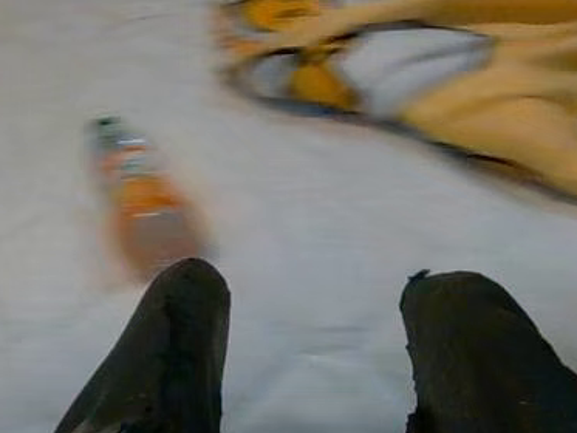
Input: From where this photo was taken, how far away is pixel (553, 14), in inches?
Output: around 20.9 in
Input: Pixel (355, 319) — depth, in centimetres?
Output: around 39.4 cm
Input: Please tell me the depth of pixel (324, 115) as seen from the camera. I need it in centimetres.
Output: around 56.2 cm
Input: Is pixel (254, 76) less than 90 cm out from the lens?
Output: yes
